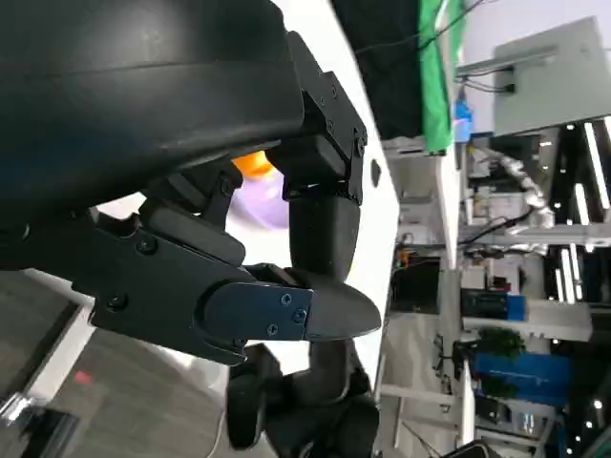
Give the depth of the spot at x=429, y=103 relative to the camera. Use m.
Approx. 0.921 m
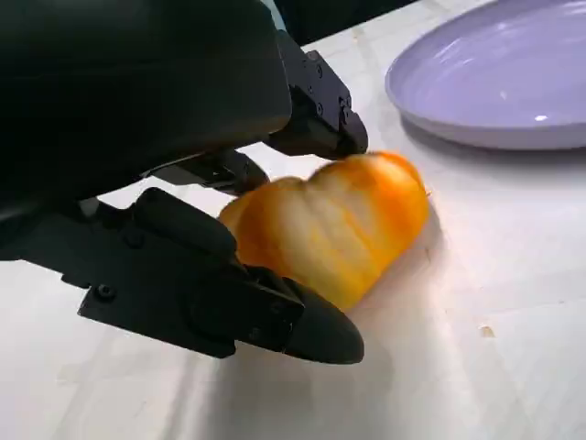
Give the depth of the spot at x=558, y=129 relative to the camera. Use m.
Approx. 0.147 m
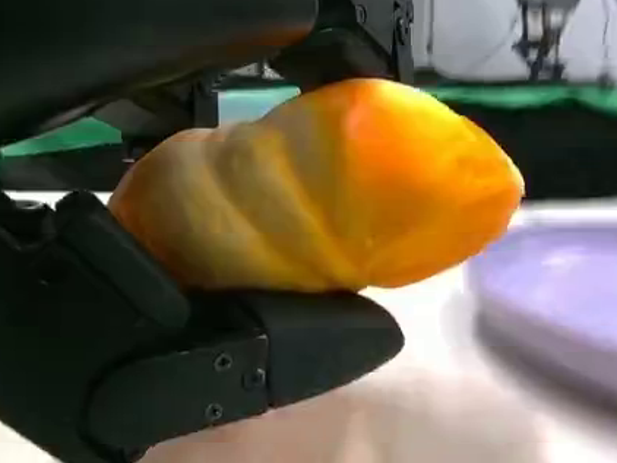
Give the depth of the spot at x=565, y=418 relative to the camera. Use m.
Approx. 0.172 m
